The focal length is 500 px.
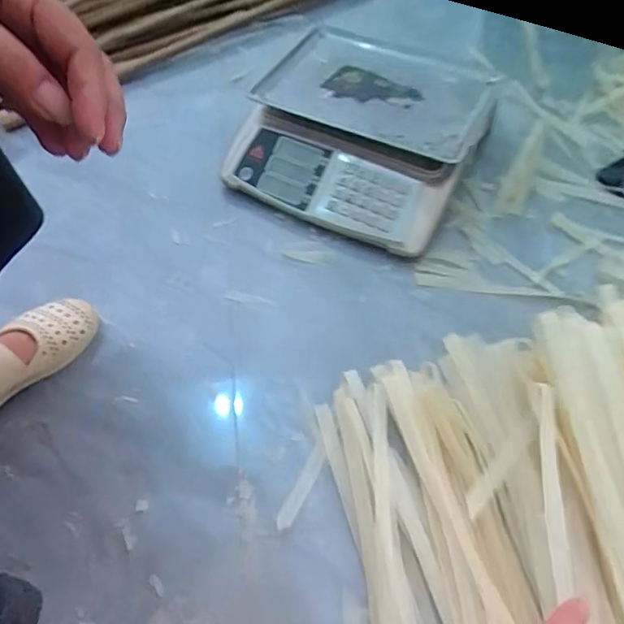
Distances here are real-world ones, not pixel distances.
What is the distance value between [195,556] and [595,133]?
93.0cm

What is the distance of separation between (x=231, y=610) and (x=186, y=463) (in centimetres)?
15.9

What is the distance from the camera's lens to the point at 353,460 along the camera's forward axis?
554 millimetres

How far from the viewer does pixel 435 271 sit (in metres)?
0.706

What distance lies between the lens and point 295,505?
533 millimetres

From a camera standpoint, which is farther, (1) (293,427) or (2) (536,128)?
(2) (536,128)

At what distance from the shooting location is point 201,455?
22.67 inches

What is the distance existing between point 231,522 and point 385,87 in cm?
67.3

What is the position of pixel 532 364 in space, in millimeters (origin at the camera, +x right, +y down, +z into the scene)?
(231, 55, 524)

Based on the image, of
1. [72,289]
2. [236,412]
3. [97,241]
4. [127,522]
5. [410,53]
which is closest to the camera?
[127,522]

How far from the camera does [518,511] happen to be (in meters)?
0.487

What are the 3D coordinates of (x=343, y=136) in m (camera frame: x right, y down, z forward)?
(0.046, -0.259, 0.735)

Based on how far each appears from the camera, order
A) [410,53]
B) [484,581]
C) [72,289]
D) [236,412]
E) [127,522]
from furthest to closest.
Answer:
[410,53], [72,289], [236,412], [127,522], [484,581]

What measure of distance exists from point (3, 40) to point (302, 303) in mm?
477

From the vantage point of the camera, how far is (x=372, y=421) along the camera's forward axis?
56.7 cm

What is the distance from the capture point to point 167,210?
78.7cm

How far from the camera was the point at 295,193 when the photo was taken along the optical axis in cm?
76.3

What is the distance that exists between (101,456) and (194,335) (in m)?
0.182

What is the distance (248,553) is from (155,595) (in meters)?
0.095

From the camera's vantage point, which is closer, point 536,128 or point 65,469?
point 65,469

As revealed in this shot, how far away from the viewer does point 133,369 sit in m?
0.633

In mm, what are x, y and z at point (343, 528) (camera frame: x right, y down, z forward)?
(33, 227, 525)

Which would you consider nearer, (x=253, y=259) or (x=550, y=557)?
(x=550, y=557)
